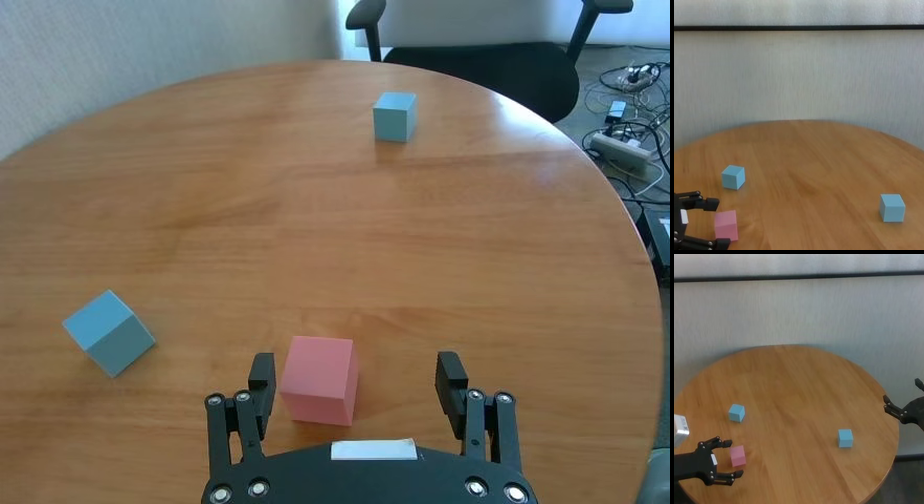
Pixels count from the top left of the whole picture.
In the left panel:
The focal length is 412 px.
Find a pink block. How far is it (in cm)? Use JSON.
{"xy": [319, 379], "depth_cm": 18.3}
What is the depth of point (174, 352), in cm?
24.2
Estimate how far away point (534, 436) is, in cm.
18.3
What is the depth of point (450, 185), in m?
0.313
